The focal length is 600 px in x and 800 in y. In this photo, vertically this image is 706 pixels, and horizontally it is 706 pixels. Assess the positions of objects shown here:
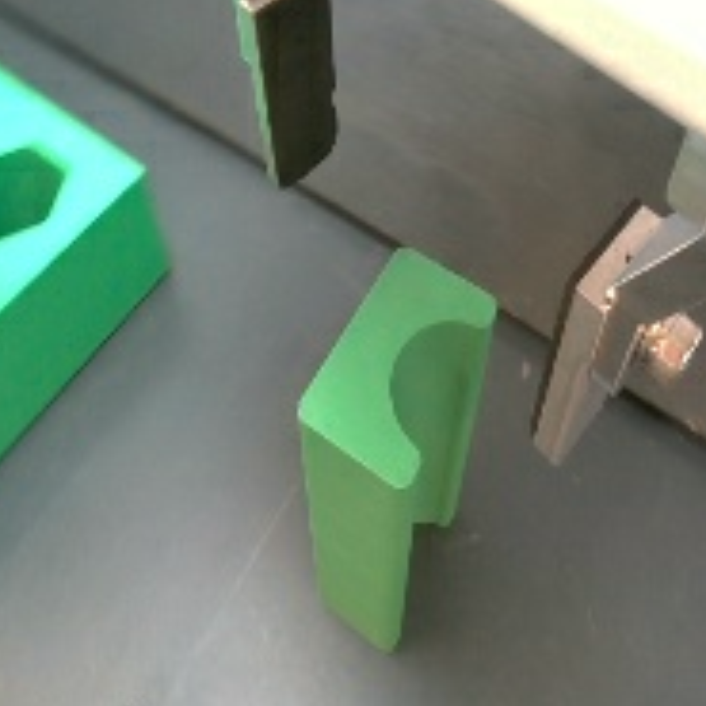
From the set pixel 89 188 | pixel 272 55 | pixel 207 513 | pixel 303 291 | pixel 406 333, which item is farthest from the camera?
pixel 303 291

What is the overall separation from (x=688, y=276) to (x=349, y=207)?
258 millimetres

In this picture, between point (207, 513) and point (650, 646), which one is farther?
point (207, 513)

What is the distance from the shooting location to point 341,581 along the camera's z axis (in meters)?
0.213

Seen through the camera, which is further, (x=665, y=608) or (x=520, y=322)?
(x=520, y=322)

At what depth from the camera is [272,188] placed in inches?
14.17

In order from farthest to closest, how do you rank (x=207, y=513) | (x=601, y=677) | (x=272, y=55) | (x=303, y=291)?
(x=303, y=291) > (x=207, y=513) > (x=601, y=677) > (x=272, y=55)

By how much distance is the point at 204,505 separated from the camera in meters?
0.263

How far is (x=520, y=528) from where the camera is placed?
25.3 centimetres

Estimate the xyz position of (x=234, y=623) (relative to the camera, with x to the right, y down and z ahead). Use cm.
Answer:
(-4.7, 8.1, 23.7)

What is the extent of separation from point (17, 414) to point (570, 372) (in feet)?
0.830

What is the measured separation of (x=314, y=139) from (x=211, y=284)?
0.175m

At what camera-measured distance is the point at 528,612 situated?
235mm

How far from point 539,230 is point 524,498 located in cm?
10.0

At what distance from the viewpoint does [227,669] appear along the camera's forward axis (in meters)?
0.229

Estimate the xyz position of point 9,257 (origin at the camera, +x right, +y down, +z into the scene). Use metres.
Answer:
(-0.148, -0.031, 0.267)

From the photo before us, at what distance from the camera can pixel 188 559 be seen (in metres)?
0.251

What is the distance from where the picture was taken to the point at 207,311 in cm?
31.6

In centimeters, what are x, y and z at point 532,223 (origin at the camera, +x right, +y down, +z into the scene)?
(8.9, -4.8, 29.1)

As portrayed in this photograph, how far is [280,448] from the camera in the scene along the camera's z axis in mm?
275

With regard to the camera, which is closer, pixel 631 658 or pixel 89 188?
pixel 631 658

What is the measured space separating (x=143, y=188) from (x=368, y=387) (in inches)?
7.05
